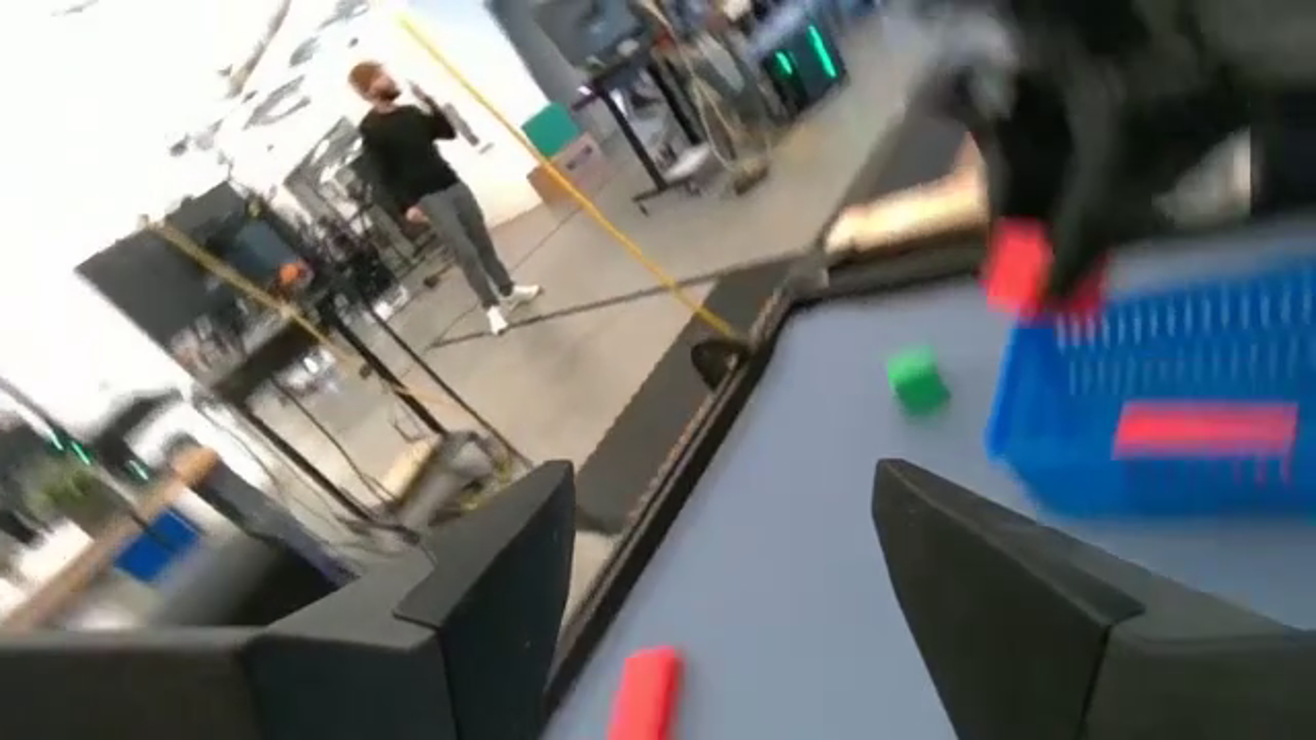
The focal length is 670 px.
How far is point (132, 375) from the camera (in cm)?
311.0
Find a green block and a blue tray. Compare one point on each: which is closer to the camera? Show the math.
Green block: pixel (920, 391), depth ≈ 43.1 cm
Blue tray: pixel (1214, 340), depth ≈ 32.5 cm
Compare the depths: 32.5 < 43.1
Closer to the camera: blue tray
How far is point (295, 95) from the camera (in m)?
4.334
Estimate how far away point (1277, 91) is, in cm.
17.5
